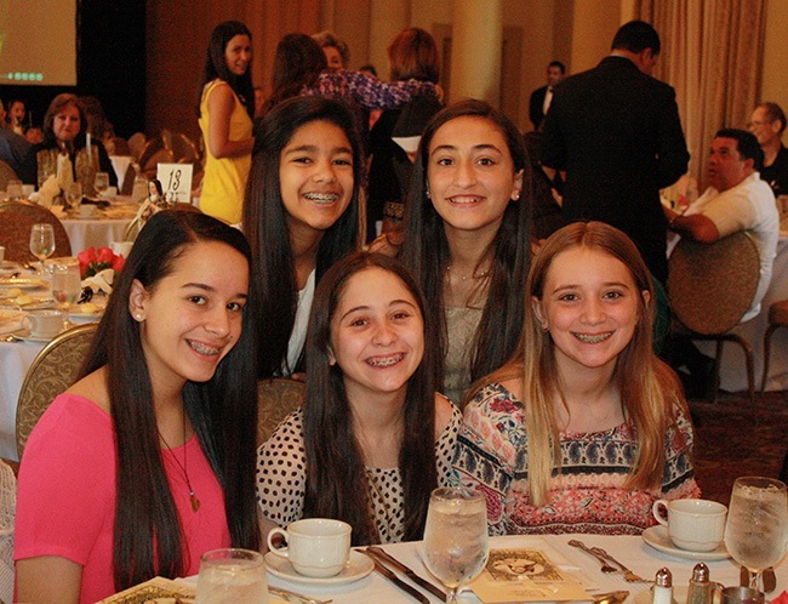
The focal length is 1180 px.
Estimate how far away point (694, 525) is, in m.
1.984
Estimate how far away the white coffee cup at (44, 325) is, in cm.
351.8
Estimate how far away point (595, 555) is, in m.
1.965
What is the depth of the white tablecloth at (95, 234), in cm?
635.2
